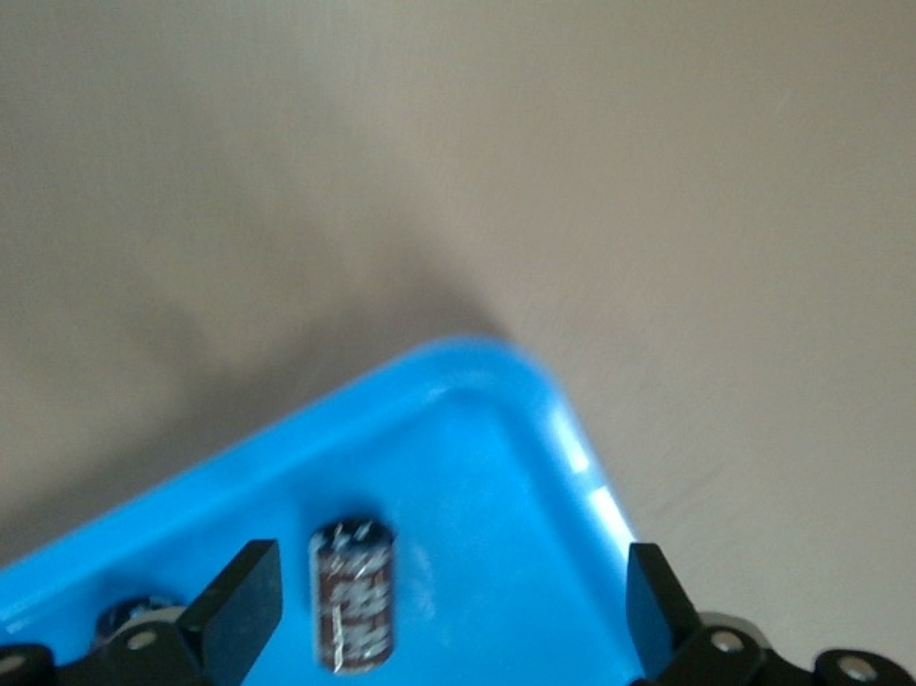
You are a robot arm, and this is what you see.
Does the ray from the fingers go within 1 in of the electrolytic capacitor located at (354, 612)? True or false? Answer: False
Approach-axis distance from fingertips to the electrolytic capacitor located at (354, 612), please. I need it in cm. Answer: 2.8 cm
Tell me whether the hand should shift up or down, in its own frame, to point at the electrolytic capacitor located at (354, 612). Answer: Down
